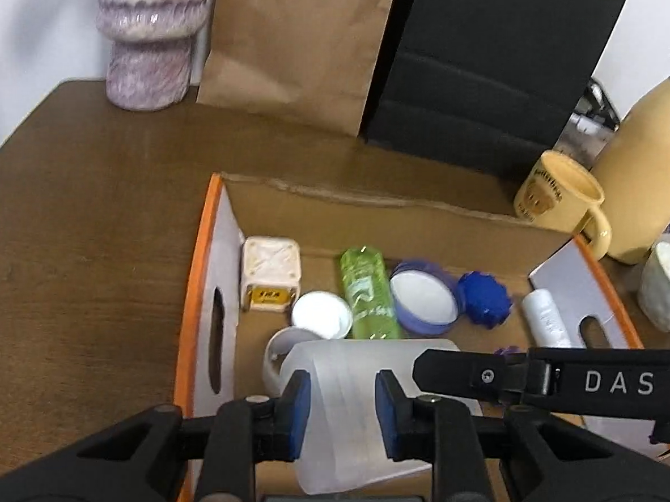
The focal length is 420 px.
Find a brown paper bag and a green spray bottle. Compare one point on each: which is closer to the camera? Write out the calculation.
Brown paper bag: pixel (297, 13), depth ≈ 41.3 cm
Green spray bottle: pixel (368, 292), depth ≈ 30.0 cm
Compare the depths: 30.0 < 41.3
Closer: green spray bottle
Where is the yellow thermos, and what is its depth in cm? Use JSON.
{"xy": [665, 154], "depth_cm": 39.4}
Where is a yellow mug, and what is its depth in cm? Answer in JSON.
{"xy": [561, 197], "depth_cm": 43.2}
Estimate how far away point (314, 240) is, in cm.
33.8
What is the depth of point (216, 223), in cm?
25.9
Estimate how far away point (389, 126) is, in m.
0.49
